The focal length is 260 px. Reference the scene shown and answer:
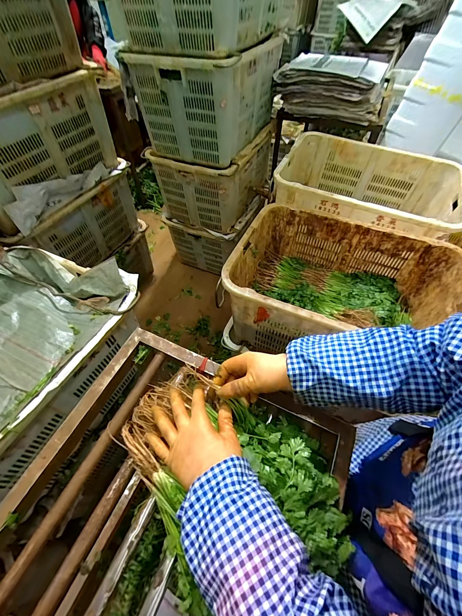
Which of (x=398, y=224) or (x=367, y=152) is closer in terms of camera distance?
(x=398, y=224)

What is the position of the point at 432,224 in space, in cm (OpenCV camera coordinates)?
(66.0, -27.3, 84.6)

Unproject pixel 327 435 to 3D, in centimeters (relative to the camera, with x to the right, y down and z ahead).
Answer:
(16.1, 21.3, 43.2)

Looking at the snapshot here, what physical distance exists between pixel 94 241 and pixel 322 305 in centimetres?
106.8

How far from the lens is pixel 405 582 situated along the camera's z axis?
1.010ft

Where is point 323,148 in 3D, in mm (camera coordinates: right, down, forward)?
(436, -749, 1214)

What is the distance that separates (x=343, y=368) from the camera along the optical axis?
35.3 cm

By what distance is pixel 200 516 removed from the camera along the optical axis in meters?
0.29

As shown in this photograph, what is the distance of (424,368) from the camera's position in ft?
1.03

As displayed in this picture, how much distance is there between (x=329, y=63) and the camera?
1.16 m

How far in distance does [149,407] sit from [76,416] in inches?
5.05

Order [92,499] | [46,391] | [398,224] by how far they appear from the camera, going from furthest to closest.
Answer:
[92,499] → [398,224] → [46,391]

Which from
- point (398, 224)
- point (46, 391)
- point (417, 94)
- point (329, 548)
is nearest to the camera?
point (329, 548)

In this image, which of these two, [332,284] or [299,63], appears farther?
[299,63]

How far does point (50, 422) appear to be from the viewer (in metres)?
0.65

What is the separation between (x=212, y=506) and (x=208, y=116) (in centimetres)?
117.2

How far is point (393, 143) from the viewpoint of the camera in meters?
1.25

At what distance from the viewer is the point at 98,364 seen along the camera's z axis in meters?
0.73

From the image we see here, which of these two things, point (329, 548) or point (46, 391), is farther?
point (46, 391)

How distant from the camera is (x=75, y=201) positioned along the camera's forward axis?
1.06 metres

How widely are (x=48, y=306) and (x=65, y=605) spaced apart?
74.8 cm

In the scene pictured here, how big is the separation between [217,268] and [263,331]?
90.8 cm

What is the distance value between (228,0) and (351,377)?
45.00 inches
